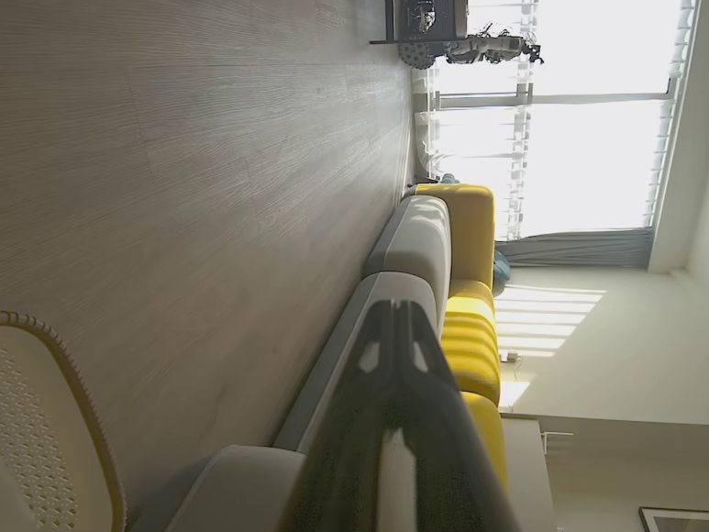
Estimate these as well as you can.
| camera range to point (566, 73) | 12.0 ft |
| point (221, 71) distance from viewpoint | 3.1 ft |
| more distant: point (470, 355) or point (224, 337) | point (470, 355) |
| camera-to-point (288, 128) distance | 4.2 ft |
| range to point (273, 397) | 4.0 ft |
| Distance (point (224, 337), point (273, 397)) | 1.0 ft |
